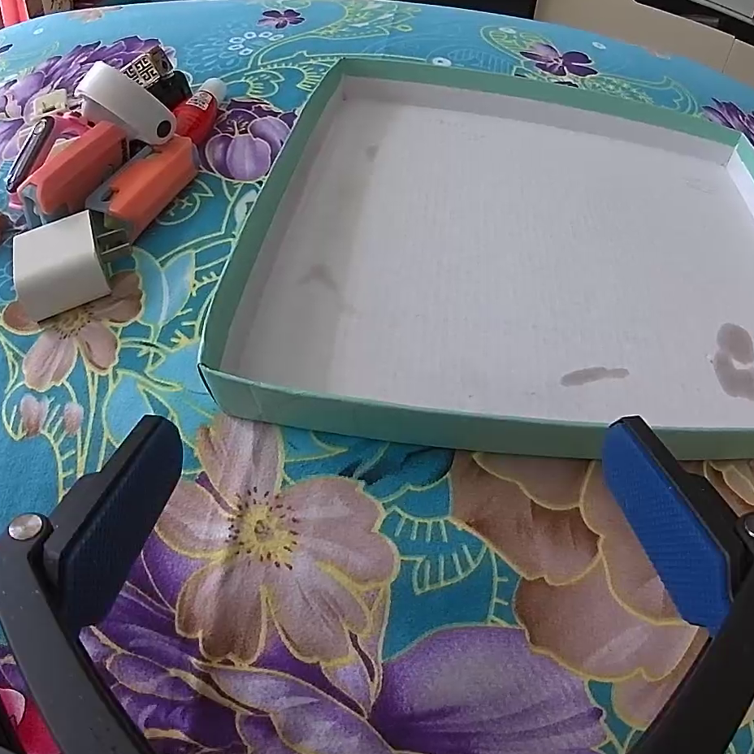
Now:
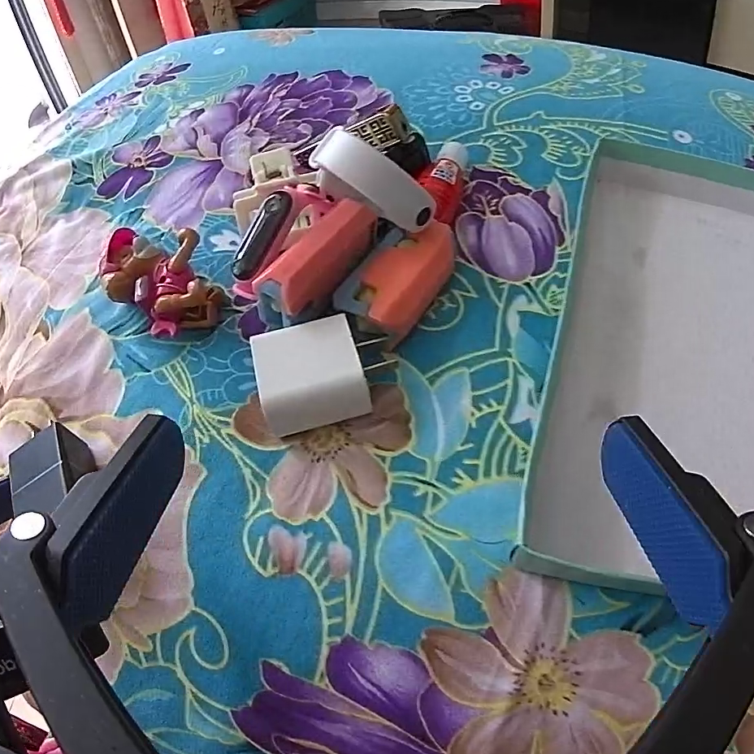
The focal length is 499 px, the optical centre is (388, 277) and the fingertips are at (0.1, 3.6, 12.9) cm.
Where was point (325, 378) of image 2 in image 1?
[63, 259]
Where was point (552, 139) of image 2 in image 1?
[310, 72]
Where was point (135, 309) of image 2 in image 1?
out of view
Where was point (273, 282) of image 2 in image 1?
[31, 185]
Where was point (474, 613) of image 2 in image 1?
[187, 458]
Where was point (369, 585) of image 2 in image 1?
[96, 437]
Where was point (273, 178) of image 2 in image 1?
[48, 111]
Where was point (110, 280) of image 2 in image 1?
out of view
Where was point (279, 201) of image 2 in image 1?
[45, 123]
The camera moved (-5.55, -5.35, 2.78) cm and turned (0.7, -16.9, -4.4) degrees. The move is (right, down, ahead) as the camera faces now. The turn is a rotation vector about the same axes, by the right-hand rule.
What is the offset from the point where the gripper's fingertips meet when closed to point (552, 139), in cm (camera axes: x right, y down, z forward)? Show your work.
Same point in image 1: (310, 72)
Lens distortion: too large to triangulate
Estimated depth ≈ 31.6 cm
Right of the camera ≈ 11.1 cm
Down from the camera ≈ -9.4 cm
From the fingertips = (right, down, depth) − fingertips = (11.1, -9.4, 31.6) − (0.1, 3.6, 12.9) = (11.0, -13.0, 18.7) cm
Is that point where the fingertips would close? no
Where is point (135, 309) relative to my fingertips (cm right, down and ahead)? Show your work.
Same point in image 1: out of view, so can't triangulate
Estimated depth ≈ 25.4 cm
Right of the camera ≈ -14.2 cm
Down from the camera ≈ 1.8 cm
From the fingertips = (right, down, depth) − fingertips = (-14.2, 1.8, 25.4) − (0.1, 3.6, 12.9) = (-14.3, -1.8, 12.5) cm
Is that point where the fingertips would close? no
